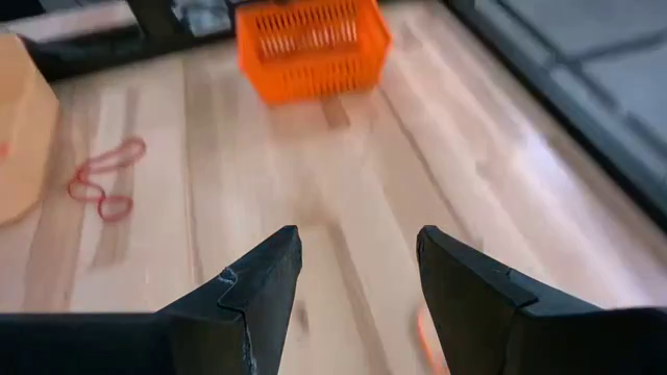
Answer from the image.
Which of these two is further from the camera: the surface at (257, 311), the orange basket at (312, 47)?
orange basket at (312, 47)
Is the surface at (524, 205) at a shallower depth than the surface at (275, 70)? Return a boolean.
true
How far back from the lens is the surface at (137, 166)? Give it in centimeters. Leave out the unit.
33.3
What's the camera depth reading for the surface at (422, 110)? Give it in centimeters. Leave out the unit.
34.6
Camera distance of the surface at (55, 193)? Give it in centimeters. Leave out the unit.
32.1
Straight-line distance, the orange basket at (312, 47) to the surface at (524, 205)? Give it in centimeters. Leave out the unit.
29.6
Tell me the distance between the camera and the surface at (424, 180). Give it in centimeters. Leave out the unit.
29.8
What's the straight distance from the surface at (422, 110) over to the surface at (137, 166)? Give it in centimeters. Leave out the unit.
29.1
